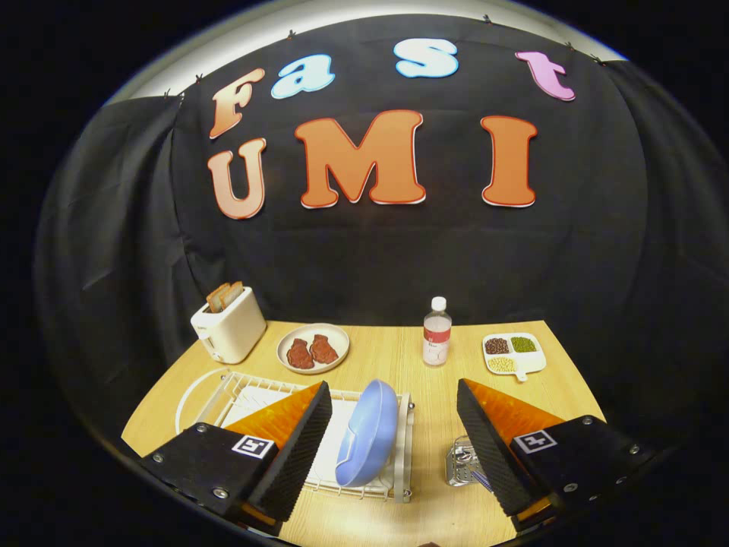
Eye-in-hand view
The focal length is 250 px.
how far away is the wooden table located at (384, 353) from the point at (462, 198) 471 mm
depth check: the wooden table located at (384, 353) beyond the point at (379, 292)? no
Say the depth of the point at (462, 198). 554 mm
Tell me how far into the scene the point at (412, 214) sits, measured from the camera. 600 mm
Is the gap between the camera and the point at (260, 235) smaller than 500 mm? no
